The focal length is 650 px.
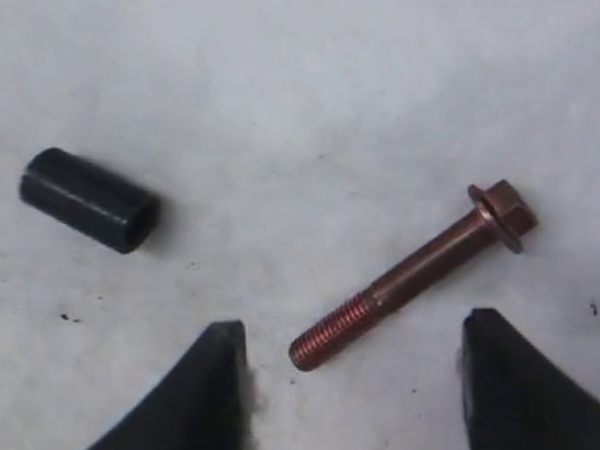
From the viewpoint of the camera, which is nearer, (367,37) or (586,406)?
(586,406)

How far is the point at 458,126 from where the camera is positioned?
166mm

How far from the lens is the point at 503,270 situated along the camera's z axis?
16.6cm

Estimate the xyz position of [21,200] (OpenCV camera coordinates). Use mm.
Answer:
(-79, -7, 194)

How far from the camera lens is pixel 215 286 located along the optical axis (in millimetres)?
183

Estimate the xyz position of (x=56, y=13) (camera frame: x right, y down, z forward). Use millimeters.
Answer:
(-69, -60, 188)

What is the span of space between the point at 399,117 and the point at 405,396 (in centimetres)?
7.3

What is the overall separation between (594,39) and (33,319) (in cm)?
17.1

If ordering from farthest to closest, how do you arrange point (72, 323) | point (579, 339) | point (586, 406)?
point (72, 323) > point (579, 339) > point (586, 406)

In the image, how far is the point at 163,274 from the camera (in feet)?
0.611

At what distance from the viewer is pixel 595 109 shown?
15.8 cm

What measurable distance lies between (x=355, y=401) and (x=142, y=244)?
7.2cm

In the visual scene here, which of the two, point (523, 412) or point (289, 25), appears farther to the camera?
point (289, 25)

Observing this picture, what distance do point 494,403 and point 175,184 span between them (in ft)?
0.367

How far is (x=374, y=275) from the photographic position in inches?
6.82

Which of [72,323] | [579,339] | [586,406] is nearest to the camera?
[586,406]

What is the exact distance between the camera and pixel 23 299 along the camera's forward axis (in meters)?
0.197

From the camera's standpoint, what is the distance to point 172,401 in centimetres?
9.4

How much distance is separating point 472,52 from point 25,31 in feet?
0.414

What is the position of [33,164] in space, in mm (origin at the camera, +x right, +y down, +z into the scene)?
(-71, -16, 180)

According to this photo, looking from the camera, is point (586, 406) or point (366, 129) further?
point (366, 129)

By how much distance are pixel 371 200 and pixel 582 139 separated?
56 mm

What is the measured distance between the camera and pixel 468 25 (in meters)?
0.163
